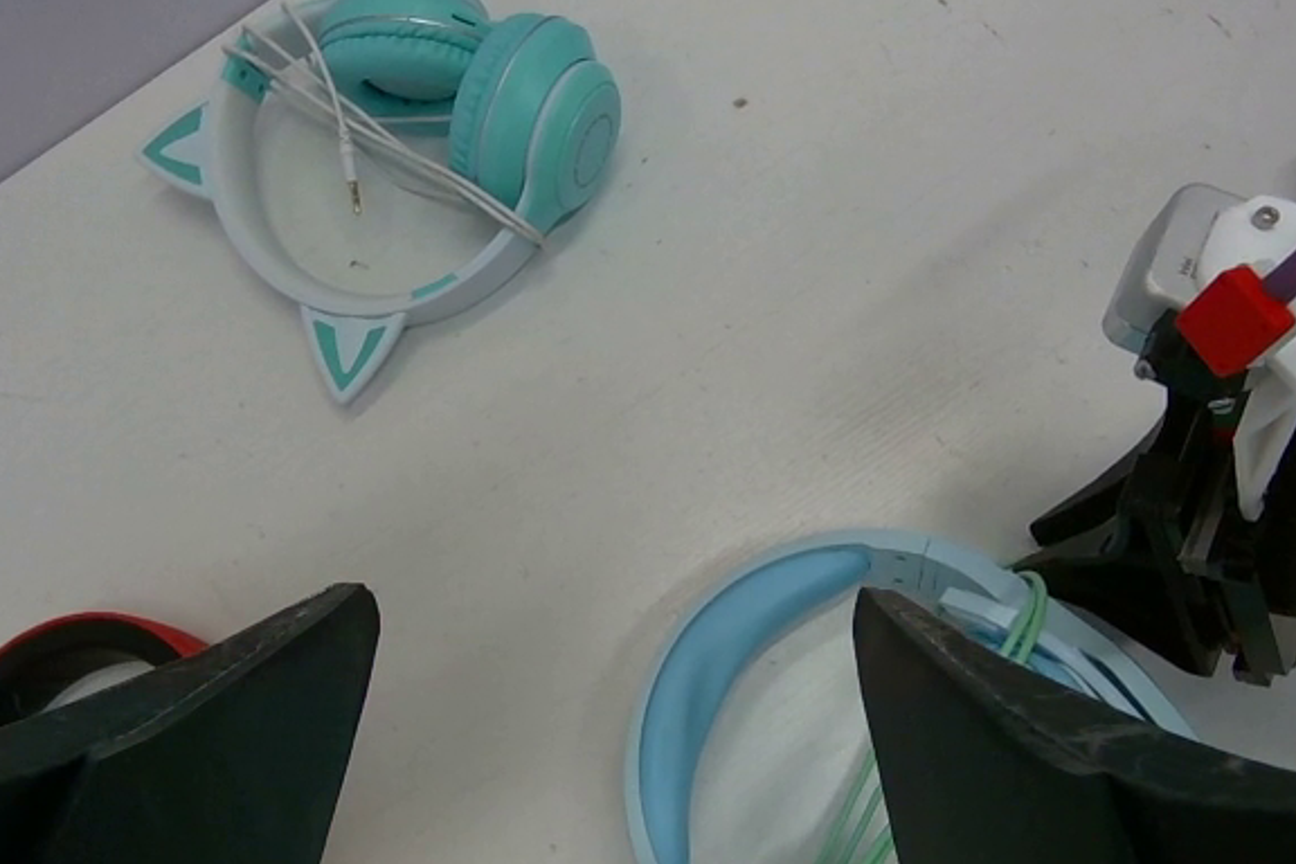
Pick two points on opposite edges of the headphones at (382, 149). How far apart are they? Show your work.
Physical span ~ 17.9 cm
Edge pixels: (246, 260), (549, 15)
Span in pixels = sqrt((549 - 246)**2 + (260 - 15)**2) = 390 px
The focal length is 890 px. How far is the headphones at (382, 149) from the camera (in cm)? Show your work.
Depth = focal length * physical span / span in pixels = 890 * 17.9 / 390 = 40.8 cm
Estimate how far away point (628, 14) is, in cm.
45.5
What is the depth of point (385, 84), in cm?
40.0
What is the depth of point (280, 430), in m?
0.426
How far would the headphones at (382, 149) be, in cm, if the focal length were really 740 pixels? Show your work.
Depth = focal length * physical span / span in pixels = 740 * 17.9 / 390 = 34.0 cm
